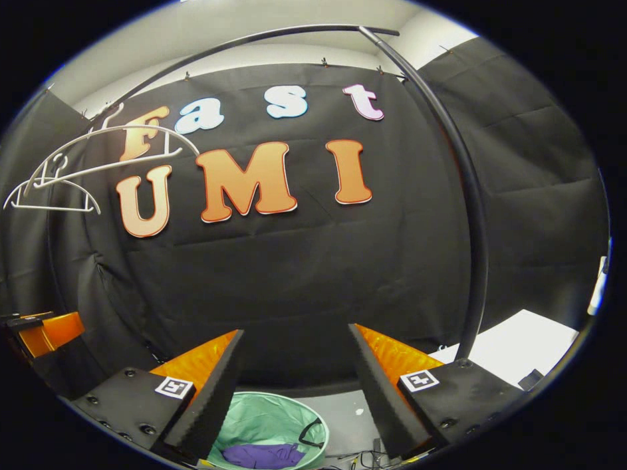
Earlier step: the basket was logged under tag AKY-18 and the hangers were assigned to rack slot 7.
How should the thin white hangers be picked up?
Gently, by the hook or frame
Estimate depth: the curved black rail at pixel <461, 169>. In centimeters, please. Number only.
85.9
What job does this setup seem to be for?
Handling laundry or hangers
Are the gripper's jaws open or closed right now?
The gripper is open, with a wide gap between its jaws.
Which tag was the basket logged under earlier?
AKY-18
